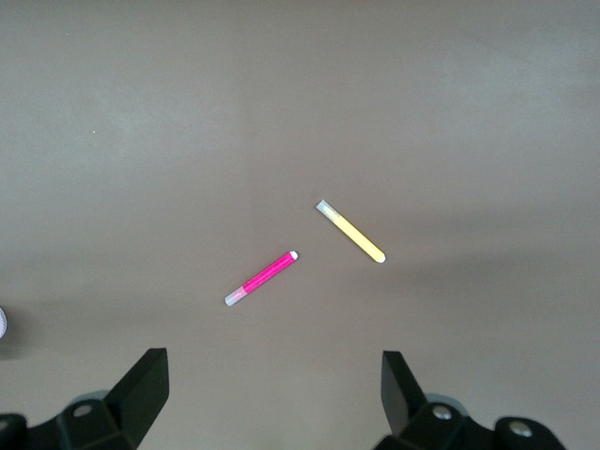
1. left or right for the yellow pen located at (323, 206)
Right
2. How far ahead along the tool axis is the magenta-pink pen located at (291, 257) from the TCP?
39.1 cm
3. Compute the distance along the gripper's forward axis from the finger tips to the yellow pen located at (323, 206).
38.2 cm
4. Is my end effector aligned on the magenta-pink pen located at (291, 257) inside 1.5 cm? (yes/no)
No
